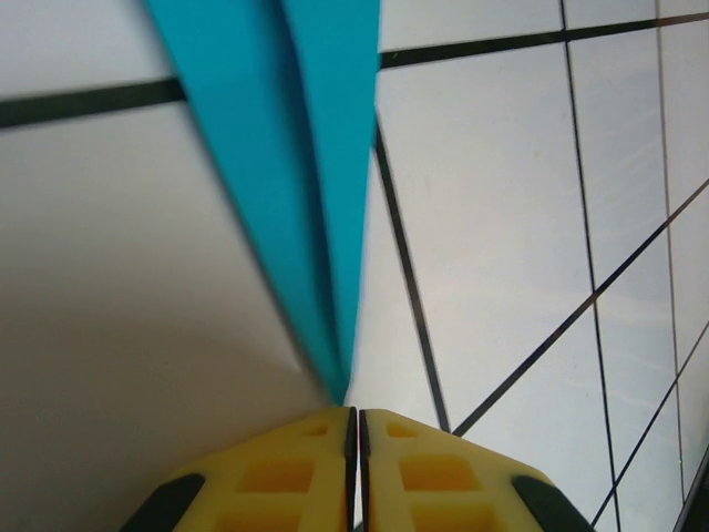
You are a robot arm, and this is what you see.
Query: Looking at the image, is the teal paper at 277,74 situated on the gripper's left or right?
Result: Left
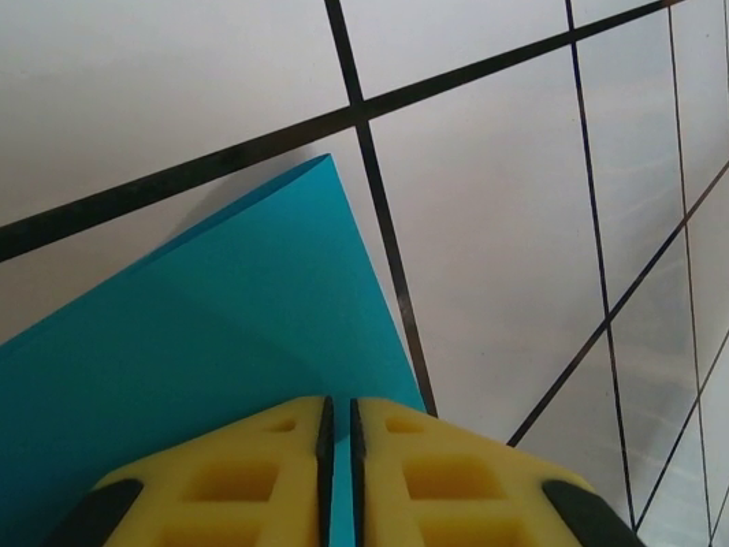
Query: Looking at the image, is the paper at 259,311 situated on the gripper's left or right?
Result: Left
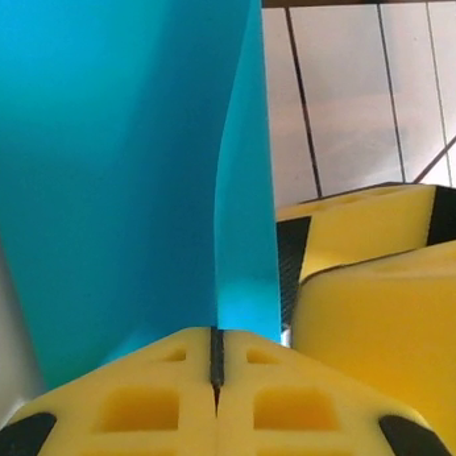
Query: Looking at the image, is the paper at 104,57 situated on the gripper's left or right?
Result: Left
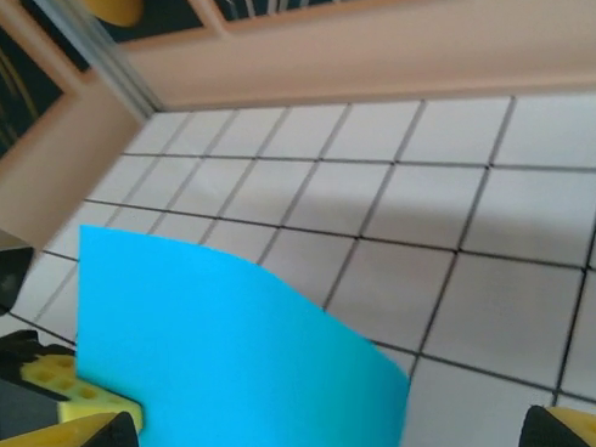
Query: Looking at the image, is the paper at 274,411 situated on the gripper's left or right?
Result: Left
